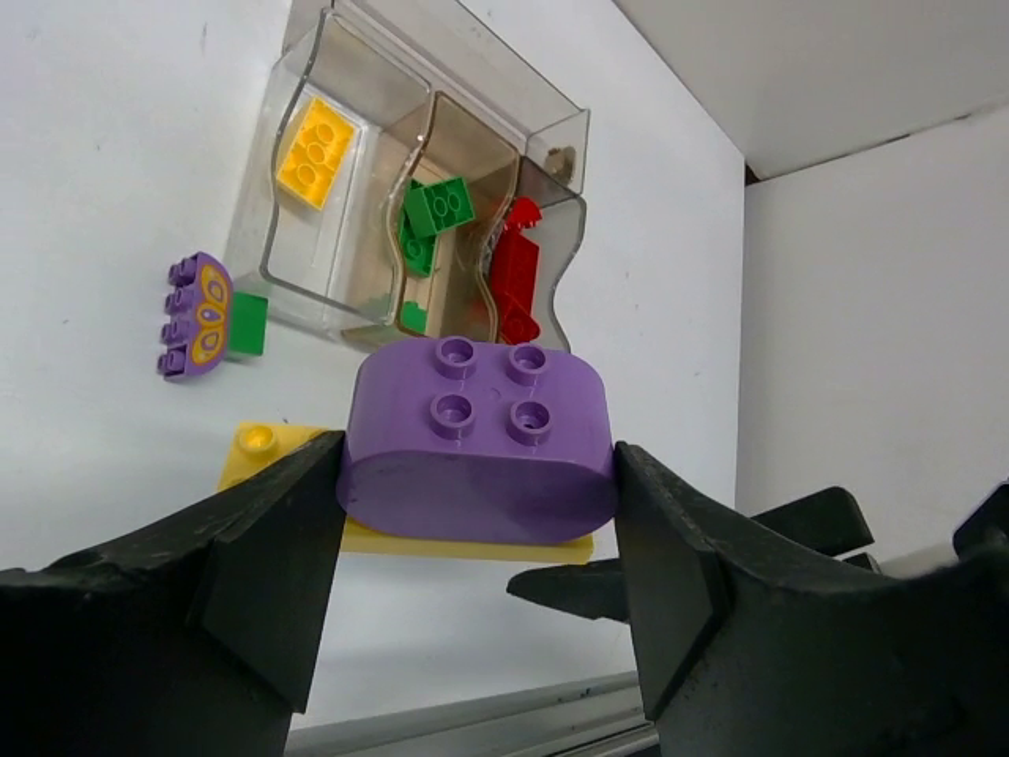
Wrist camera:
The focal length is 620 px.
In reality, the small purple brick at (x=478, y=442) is 2.2 inches wide.
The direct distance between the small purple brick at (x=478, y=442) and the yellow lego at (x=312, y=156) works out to 12.1 inches.
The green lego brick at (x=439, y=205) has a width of 1.2 inches.
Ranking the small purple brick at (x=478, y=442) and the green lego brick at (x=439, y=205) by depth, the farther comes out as the green lego brick.
